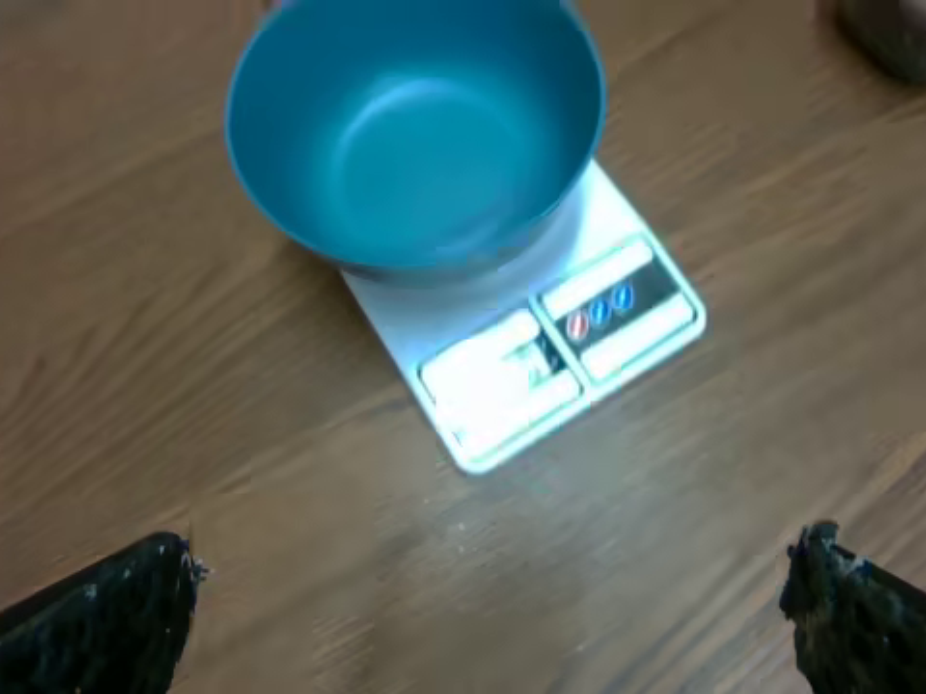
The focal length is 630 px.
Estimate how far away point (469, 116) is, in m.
0.343
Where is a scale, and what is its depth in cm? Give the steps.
Position in the image: (517, 346)
Edge pixels: (405, 380), (651, 231)
Apparent size = sqrt((651 - 405)**2 + (380 - 231)**2) = 288 px
Physical size ~ 15.3 cm
Distance = focal length * physical size / apparent size = 630 * 15.3 / 288 = 33.5 cm
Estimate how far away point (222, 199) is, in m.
0.381
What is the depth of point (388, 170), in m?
0.335
